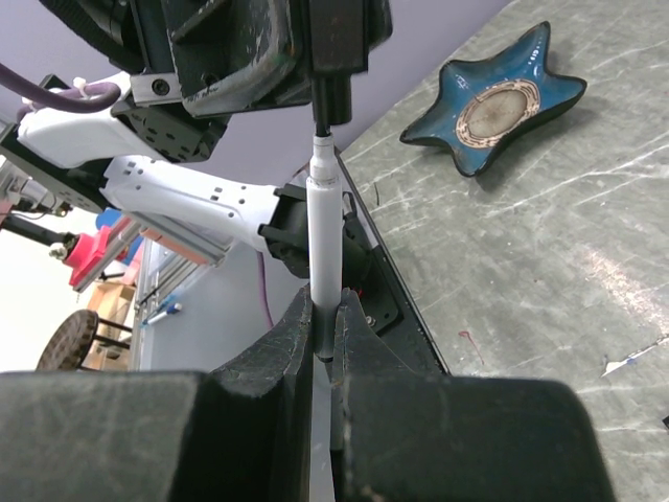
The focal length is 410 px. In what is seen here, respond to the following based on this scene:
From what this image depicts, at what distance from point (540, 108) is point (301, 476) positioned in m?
0.490

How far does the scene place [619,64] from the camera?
437mm

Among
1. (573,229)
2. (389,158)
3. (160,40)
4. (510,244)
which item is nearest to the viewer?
(160,40)

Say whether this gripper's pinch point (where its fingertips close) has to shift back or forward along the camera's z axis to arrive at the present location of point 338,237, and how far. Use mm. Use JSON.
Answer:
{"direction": "back", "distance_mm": 34}

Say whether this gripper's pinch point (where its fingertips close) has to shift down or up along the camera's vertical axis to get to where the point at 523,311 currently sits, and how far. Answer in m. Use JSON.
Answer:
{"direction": "down", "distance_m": 0.039}

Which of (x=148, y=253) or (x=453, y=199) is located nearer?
(x=453, y=199)

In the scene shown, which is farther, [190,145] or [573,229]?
[573,229]

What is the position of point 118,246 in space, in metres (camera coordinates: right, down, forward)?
(-0.663, -0.008, 1.210)

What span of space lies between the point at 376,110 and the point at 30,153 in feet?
1.633

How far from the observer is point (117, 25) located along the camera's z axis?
201 millimetres

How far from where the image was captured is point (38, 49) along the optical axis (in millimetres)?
526

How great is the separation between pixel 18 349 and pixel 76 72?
2.164m

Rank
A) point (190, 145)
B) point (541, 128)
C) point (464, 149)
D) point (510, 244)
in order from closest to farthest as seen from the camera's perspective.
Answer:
point (190, 145), point (510, 244), point (541, 128), point (464, 149)

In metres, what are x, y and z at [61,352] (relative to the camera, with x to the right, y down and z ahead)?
(-1.052, 0.389, 1.519)

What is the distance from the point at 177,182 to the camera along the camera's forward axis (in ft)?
1.466

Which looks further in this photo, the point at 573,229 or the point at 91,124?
the point at 573,229

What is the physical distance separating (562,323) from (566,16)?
41.7cm

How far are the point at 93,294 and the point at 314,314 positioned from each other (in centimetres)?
253.1

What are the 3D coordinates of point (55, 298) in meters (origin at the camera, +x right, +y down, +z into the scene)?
(-1.637, 0.284, 2.323)

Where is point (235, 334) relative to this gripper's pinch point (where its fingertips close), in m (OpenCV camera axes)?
(-0.162, 0.115, 0.494)

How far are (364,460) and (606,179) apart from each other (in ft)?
1.448

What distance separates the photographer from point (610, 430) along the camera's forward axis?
293mm

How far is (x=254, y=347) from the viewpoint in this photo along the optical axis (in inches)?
3.65

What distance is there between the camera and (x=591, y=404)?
30.8 centimetres

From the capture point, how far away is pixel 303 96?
12.7 cm

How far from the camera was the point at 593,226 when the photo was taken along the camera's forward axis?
1.220 ft

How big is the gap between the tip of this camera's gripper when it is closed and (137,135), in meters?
0.229
